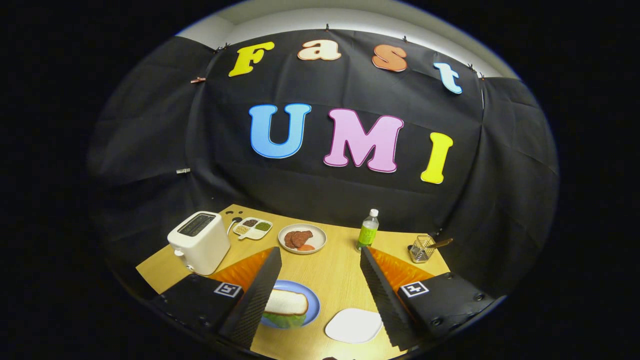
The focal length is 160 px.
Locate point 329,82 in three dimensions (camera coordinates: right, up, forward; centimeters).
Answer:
(2.3, 56.4, 62.9)

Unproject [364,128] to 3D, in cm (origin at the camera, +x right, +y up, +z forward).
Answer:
(17.9, 29.9, 68.3)

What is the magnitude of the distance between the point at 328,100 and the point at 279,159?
40.7 cm

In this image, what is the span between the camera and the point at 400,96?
0.604 metres

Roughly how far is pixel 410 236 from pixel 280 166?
2.530ft

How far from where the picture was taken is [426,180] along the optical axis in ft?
2.356

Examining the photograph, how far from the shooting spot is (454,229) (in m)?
0.726

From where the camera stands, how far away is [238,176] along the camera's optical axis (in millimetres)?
849

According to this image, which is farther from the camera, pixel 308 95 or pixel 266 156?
pixel 266 156

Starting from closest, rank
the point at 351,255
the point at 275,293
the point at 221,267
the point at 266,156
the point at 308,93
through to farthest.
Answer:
the point at 275,293 < the point at 221,267 < the point at 351,255 < the point at 308,93 < the point at 266,156

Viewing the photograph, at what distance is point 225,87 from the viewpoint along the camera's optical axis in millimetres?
684

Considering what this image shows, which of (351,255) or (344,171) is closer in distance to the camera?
(351,255)

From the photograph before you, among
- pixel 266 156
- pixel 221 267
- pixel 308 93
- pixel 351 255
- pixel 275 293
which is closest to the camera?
pixel 275 293

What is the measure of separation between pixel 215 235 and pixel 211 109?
88.6 cm

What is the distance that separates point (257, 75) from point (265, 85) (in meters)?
0.117

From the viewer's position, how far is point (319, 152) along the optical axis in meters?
0.745

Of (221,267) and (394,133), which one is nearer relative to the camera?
(221,267)

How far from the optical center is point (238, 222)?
27.31 inches

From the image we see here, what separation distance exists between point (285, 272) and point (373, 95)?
0.895m

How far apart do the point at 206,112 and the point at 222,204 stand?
28.17 inches

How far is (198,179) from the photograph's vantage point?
0.855m

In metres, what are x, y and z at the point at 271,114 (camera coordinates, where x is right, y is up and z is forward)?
(-0.264, 0.412, 0.711)

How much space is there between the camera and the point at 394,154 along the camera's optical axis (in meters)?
0.699
